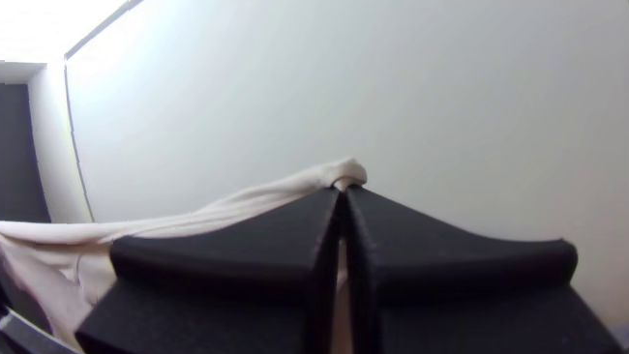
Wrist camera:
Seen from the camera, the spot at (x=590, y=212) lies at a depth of 0.57 m.
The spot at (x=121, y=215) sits 1.01 m from the camera.
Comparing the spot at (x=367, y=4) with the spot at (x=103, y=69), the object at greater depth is the spot at (x=103, y=69).
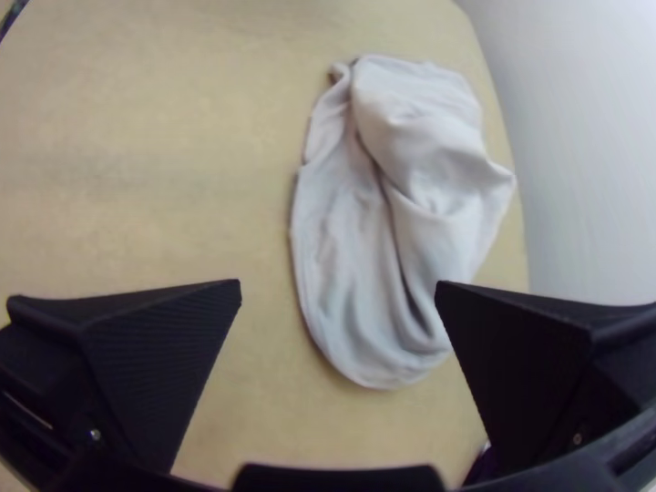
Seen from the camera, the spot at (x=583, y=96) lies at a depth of 0.46 m.
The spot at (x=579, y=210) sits 0.49 m from the camera.
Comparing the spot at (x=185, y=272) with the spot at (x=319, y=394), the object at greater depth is the spot at (x=319, y=394).
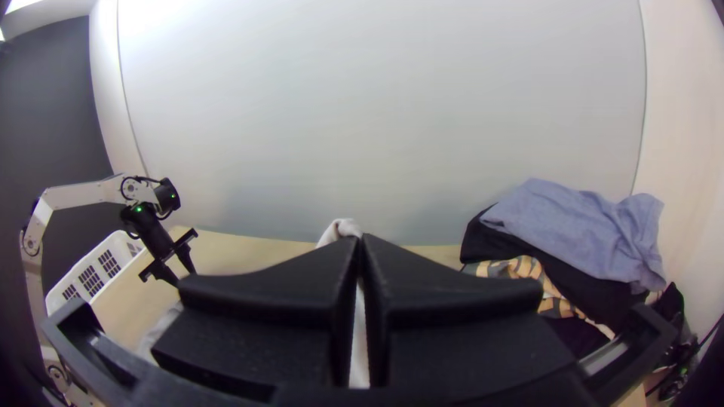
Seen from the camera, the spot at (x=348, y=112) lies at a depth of 0.58 m.
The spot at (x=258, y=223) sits 0.79 m from the camera.
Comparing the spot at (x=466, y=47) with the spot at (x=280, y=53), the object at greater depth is the spot at (x=280, y=53).
